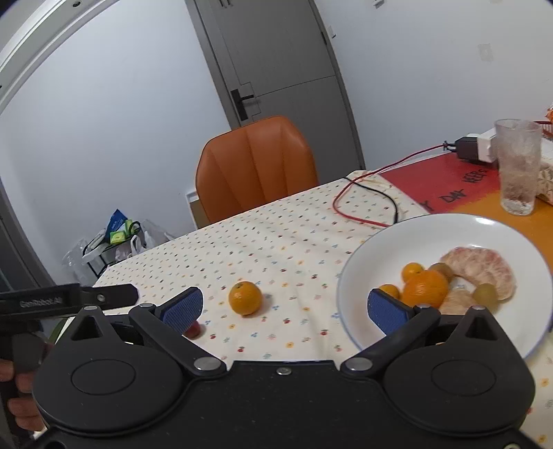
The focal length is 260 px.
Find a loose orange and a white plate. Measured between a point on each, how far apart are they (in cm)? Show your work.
Loose orange: pixel (245, 297), depth ≈ 28.0 cm
White plate: pixel (484, 228), depth ≈ 22.3 cm
Gap across the image ≈ 27.6 cm
Depth gap = 28.0 − 22.3 = 5.7 cm
Distance = √(gap across the image² + depth gap²) = √(27.6² + 5.7²) = 28.2 cm
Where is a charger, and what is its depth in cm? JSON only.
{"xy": [474, 145], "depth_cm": 40.2}
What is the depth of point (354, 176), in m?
0.562
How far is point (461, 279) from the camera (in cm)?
21.4
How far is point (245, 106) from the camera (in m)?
1.703
